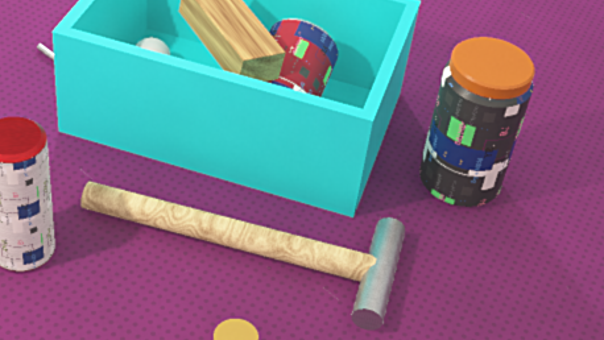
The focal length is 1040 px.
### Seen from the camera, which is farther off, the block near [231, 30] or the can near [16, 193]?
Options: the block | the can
the block

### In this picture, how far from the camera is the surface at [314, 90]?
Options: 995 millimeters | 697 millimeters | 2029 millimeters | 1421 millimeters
995 millimeters

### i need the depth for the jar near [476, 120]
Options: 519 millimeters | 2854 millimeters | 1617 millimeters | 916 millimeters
916 millimeters

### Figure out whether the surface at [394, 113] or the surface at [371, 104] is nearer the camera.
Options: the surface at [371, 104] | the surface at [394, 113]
the surface at [371, 104]

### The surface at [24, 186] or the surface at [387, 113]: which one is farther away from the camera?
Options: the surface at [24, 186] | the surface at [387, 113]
the surface at [387, 113]

